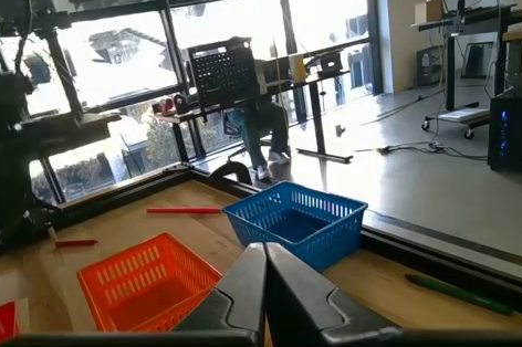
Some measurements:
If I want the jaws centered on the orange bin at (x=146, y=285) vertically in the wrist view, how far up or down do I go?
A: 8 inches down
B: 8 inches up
A
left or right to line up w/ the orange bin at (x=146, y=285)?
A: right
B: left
B
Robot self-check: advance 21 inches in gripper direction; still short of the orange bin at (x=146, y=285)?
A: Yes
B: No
B
